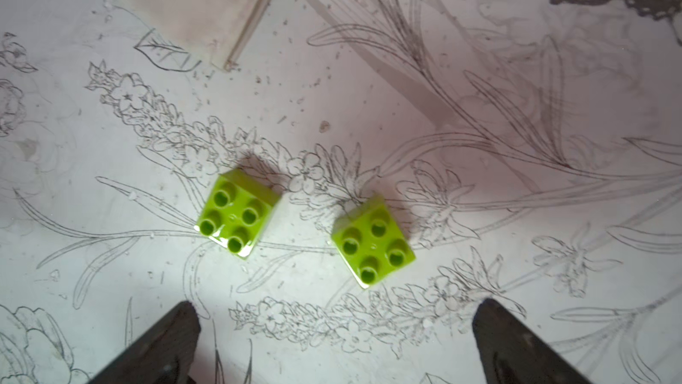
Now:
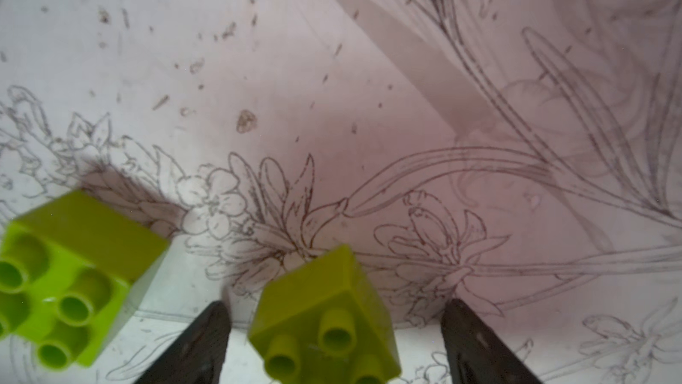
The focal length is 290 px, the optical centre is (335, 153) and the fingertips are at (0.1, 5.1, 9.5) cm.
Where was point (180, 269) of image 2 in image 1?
[286, 214]
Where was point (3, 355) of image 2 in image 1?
[178, 276]
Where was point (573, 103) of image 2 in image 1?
[497, 106]
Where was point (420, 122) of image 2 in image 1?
[415, 121]
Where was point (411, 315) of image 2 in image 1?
[422, 240]
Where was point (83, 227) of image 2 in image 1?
[245, 182]
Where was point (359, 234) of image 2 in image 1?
[387, 187]
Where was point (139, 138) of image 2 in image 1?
[269, 138]
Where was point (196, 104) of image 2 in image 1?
[299, 119]
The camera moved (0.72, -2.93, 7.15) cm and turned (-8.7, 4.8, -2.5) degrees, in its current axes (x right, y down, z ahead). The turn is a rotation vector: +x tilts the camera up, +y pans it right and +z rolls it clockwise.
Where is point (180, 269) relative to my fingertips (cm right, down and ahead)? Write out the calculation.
In image 1: (286, 214)
Lens distortion: small
Corrected for the turn = (286, 214) rotated by (8.7, -4.8, 2.5) degrees = (260, 167)
Parallax in y = 167 - 269 = -102 px
Pixels from centre = 167 - 153 = 14 px
Depth = (focal length · move down - pixels from centre · move ahead) / parallax = (290 · (-2.93) - 14 · 7.15) / (-102) = (-849.7 - 100.1) / (-102) = -949.8 / (-102) = 9.3 cm
Right of the camera ≈ -5.0 cm
Down from the camera ≈ 3.5 cm
Offset = (right, down, depth) - fingertips = (-5.0, 3.5, 9.3) - (0.1, 5.1, 9.5) = (-5.1, -1.6, -0.2) cm
Between the fingers? no
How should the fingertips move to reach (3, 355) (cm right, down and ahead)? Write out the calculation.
In image 1: (178, 276)
Lens distortion: small
Corrected for the turn = (178, 276) rotated by (8.7, -4.8, 2.5) degrees = (150, 224)
Parallax in x = 150 - 3 = 147 px
Pixels from centre = 150 - 335 = -185 px
Depth = (focal length · move right - pixels from centre · move ahead) / parallax = (290 · 0.72 - (-185) · 7.15) / 147 = (208.8 - (-1322.75)) / 147 = 1531.55 / 147 = 10.4 cm
Right of the camera ≈ -11.9 cm
Down from the camera ≈ 6.8 cm
Offset = (right, down, depth) - fingertips = (-11.9, 6.8, 10.4) - (0.1, 5.1, 9.5) = (-12.0, 1.7, 0.9) cm
Between the fingers? no
